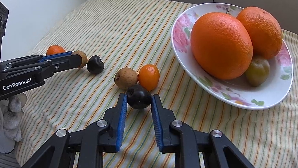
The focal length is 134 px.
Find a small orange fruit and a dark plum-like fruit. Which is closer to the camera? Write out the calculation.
Small orange fruit: at (149, 77), depth ≈ 14.1 cm
Dark plum-like fruit: at (138, 99), depth ≈ 11.7 cm
Compare the depths: 11.7 < 14.1
Answer: dark plum-like fruit
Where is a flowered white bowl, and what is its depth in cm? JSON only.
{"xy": [182, 36], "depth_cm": 15.6}
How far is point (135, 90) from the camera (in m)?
0.12
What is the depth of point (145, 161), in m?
0.10
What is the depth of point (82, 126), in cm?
13.3
